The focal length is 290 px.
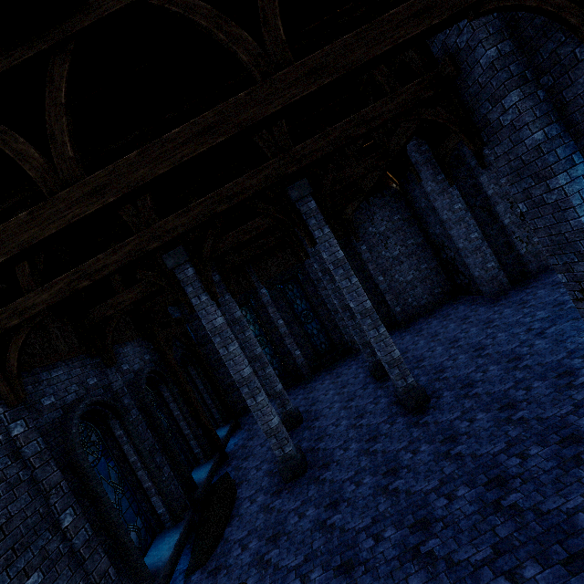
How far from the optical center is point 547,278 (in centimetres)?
1208

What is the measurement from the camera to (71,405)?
272 inches

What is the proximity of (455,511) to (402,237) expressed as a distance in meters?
13.6

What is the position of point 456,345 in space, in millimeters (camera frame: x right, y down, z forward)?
(6028, 1954, 10688)

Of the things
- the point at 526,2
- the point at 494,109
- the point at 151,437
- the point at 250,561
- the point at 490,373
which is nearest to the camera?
the point at 526,2

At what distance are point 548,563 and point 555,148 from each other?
19.5 ft

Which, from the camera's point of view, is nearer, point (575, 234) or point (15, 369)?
point (575, 234)

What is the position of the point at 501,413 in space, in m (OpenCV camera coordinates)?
(4.64, 2.70, 6.48)

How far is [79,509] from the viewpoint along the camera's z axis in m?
5.81

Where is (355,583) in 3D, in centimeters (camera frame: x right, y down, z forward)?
(102, 470, 471)

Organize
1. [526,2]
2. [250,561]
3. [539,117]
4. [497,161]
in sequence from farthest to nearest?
1. [250,561]
2. [497,161]
3. [539,117]
4. [526,2]

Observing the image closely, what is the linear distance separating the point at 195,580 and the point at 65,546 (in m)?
2.97

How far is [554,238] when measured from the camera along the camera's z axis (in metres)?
5.33

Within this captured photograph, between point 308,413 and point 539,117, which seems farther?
point 308,413

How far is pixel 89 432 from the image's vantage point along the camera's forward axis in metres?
7.48

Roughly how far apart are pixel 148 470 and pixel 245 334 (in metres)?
5.11

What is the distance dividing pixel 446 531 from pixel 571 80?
7229 millimetres

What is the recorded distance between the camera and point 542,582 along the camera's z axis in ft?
11.7

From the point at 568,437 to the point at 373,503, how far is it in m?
3.75

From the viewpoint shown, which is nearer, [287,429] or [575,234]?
[575,234]

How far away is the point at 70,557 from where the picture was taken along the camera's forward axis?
17.4 feet

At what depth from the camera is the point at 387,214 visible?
16234 mm

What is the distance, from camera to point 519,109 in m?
4.73
